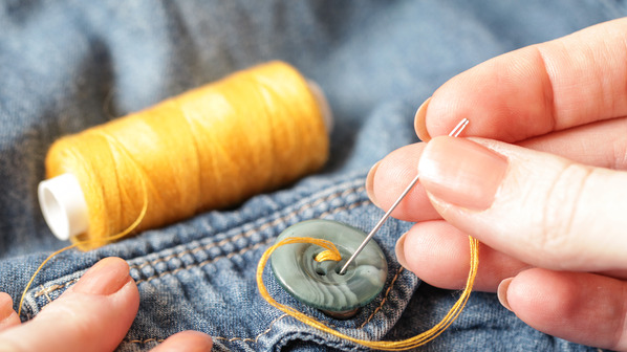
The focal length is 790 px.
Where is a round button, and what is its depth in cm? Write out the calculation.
Location: (325, 272)
Edges: (274, 251), (384, 283)
Size in the image = √((384 − 274)² + (283 − 251)²) = 115 px
Physical size ≈ 2.0 cm
Depth = focal length × physical size / size in the image = 790 × 2.0 / 115 = 13.7 cm
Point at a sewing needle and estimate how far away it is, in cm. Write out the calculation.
Location: (395, 202)
Edges: (339, 273), (467, 118)
Size in the image = √((467 − 339)² + (273 − 118)²) = 201 px
Physical size ≈ 3.6 cm
Depth = focal length × physical size / size in the image = 790 × 3.6 / 201 = 14.1 cm
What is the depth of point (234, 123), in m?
0.18
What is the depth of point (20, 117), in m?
0.17
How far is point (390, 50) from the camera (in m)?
0.21
